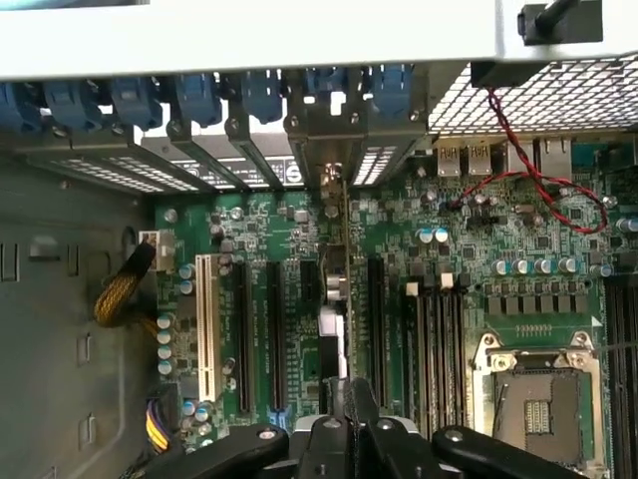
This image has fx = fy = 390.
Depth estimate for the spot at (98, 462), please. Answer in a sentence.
The camera sees the spot at (98, 462) at a depth of 19.2 centimetres.
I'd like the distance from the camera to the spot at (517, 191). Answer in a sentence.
From the lens, the spot at (517, 191) is about 23.9 centimetres away.
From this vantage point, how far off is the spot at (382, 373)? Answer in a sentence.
Looking through the camera, the spot at (382, 373) is about 23.8 centimetres away.
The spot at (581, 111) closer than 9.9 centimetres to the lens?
no
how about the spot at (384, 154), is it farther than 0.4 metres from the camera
no
